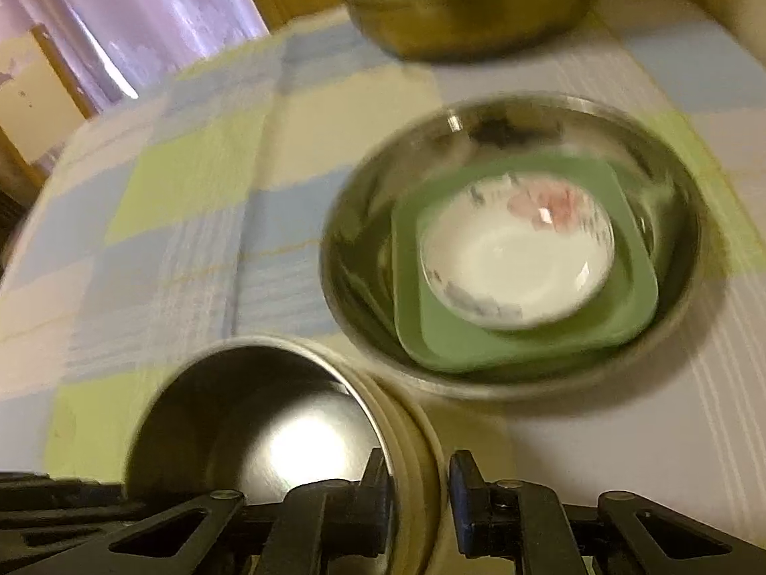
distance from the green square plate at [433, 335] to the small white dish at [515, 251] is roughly 6.8 cm
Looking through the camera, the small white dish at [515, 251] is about 28.0 cm away.
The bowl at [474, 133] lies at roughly 30.5 cm from the camera.
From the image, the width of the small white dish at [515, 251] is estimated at 10.5 cm.
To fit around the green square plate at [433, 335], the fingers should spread 14.2 cm.
